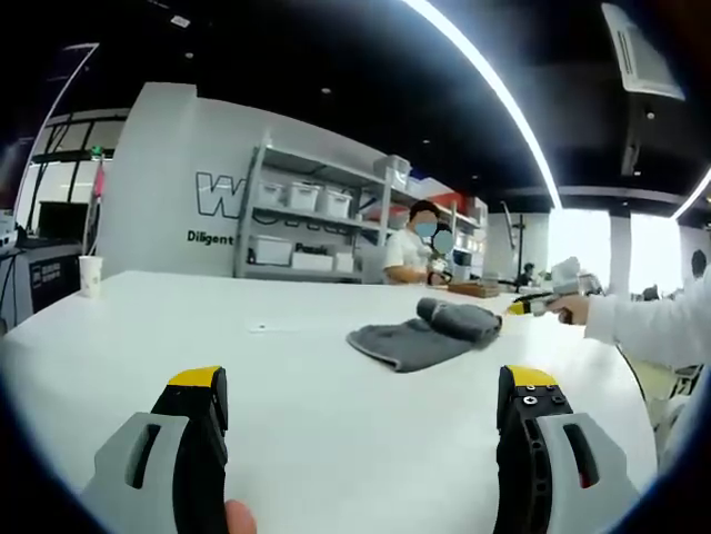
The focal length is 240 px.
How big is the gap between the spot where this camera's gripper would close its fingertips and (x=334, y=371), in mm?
173

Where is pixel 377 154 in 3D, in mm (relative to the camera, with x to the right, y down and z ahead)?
(268, -1765, 3429)

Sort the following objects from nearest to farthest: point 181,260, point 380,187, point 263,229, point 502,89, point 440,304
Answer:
point 440,304 → point 502,89 → point 181,260 → point 263,229 → point 380,187

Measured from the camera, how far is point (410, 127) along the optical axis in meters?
2.718

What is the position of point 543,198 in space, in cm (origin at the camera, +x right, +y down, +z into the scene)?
(435.5, -159.5, 416.4)

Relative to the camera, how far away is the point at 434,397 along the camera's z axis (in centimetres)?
22.3

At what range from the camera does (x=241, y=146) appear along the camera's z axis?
2229mm

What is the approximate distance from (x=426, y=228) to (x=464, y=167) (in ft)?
9.110

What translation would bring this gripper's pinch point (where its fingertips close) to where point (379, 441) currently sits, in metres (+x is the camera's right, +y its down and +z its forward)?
(0.018, 0.090, 0.027)

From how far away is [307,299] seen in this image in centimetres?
69.3

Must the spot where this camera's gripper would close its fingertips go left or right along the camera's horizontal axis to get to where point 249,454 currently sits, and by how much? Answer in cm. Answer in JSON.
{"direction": "left", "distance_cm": 7.5}

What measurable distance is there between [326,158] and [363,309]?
2773 millimetres

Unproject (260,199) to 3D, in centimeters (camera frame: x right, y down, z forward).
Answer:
(-94.3, -62.6, 203.2)

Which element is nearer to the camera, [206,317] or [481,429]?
[481,429]

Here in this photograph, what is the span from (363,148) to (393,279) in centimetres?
245.3

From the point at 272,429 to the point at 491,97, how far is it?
299.1cm

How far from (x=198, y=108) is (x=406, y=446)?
318.6cm

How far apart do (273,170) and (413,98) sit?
181.9cm

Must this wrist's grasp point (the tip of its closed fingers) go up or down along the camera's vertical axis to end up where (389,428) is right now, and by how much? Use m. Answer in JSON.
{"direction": "down", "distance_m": 0.091}

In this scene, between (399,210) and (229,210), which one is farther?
(399,210)

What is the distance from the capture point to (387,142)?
10.559ft

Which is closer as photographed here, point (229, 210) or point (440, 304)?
point (440, 304)

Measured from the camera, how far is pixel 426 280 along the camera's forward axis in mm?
1624

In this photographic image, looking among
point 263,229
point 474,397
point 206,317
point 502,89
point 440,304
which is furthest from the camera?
point 263,229

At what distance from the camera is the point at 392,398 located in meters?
0.219

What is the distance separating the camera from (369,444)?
14.6cm

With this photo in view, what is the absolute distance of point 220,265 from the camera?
7.445ft
